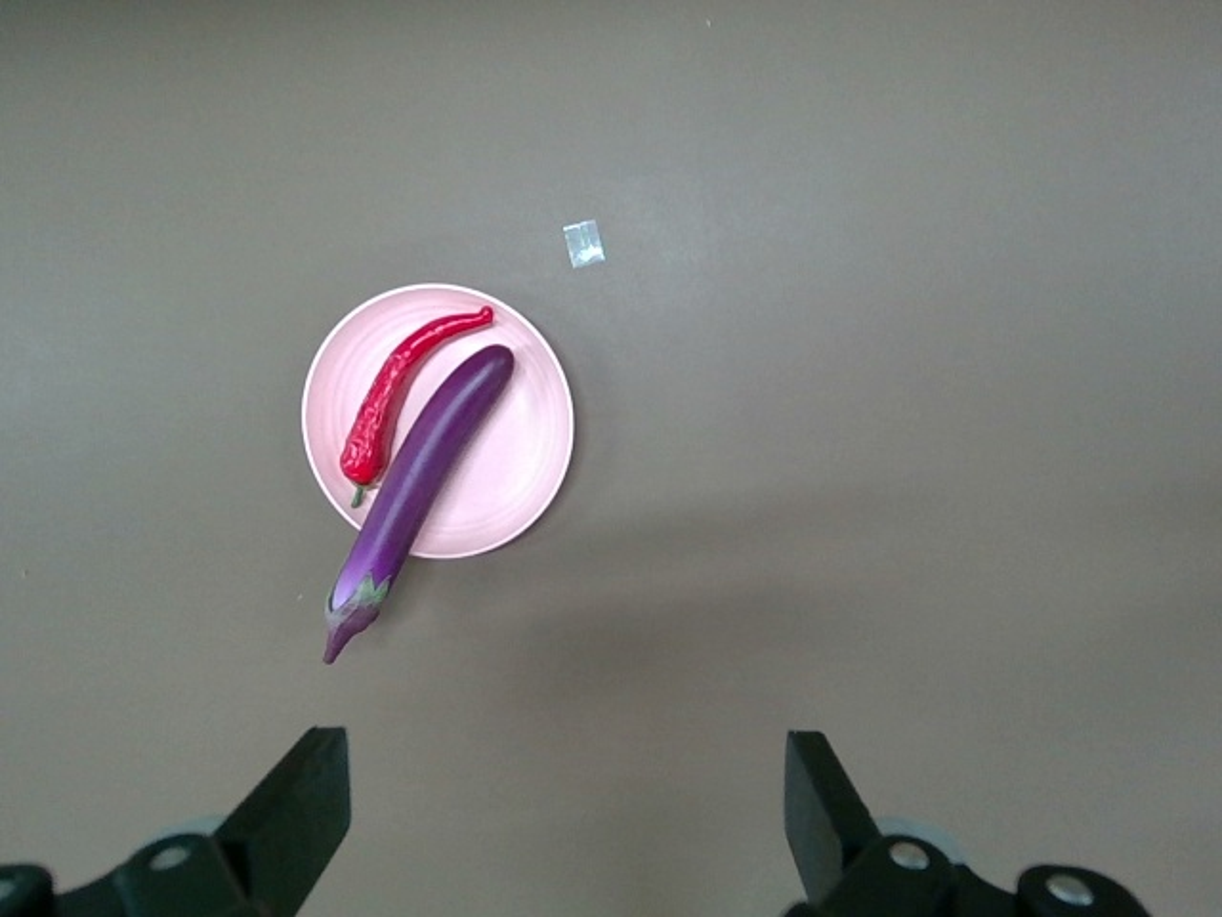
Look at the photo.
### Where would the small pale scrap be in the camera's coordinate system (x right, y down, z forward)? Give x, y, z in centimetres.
(-2.4, -16.6, 53.5)

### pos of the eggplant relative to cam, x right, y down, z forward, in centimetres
(-10.5, -4.6, 51.2)

